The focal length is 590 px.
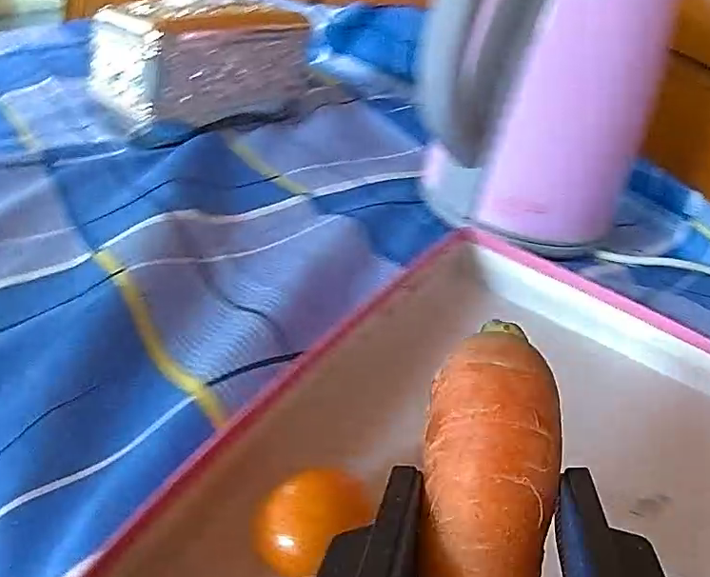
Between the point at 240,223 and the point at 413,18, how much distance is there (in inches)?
15.86

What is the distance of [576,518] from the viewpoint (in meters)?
0.092

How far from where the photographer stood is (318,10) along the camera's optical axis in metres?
0.708

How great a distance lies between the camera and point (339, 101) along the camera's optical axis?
554 mm

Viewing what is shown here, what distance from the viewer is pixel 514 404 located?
0.367 feet

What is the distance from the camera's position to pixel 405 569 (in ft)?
0.288

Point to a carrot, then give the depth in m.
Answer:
[489, 523], 0.095 m

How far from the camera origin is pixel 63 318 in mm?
242

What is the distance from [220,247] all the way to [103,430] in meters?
0.143

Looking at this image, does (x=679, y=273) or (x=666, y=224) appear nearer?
(x=679, y=273)

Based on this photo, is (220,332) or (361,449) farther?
(220,332)

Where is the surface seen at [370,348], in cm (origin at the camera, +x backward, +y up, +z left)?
(-24.7, -2.6, -0.7)

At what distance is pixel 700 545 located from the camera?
0.193m

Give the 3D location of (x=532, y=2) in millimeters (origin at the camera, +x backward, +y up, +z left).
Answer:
(-299, 168, -94)

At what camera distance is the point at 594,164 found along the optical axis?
0.346 m

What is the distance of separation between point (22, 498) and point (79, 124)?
0.362 metres

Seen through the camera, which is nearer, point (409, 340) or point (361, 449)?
point (361, 449)

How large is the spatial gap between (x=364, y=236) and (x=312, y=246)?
0.123ft
